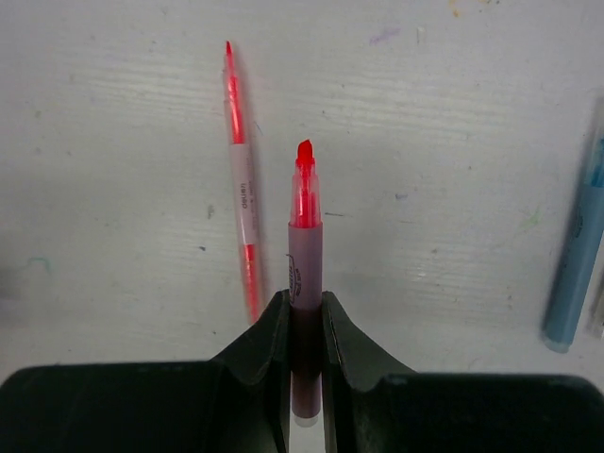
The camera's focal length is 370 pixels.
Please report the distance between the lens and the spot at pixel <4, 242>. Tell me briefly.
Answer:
The spot at pixel <4, 242> lies at roughly 206 millimeters from the camera.
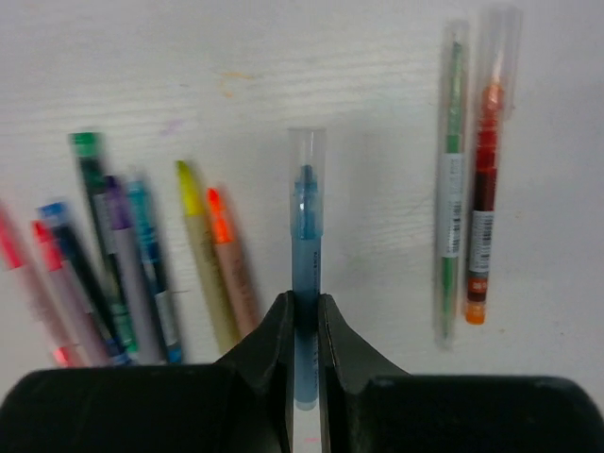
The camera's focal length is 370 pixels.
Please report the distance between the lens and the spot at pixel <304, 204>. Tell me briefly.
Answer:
The spot at pixel <304, 204> lies at roughly 126 millimeters from the camera.
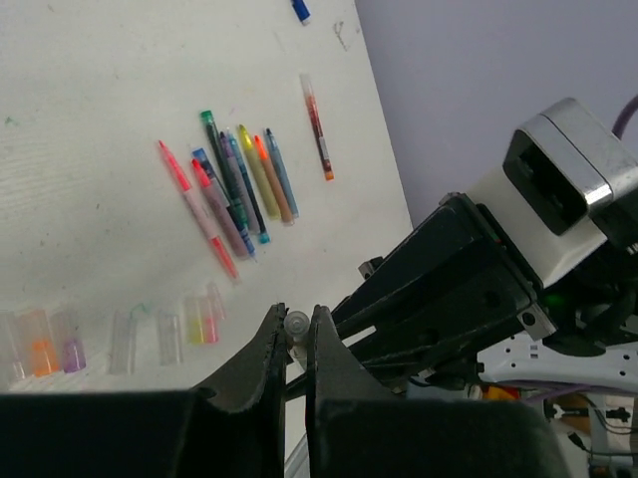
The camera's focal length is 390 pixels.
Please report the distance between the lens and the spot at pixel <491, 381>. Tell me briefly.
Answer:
The spot at pixel <491, 381> lies at roughly 481 millimeters from the camera.
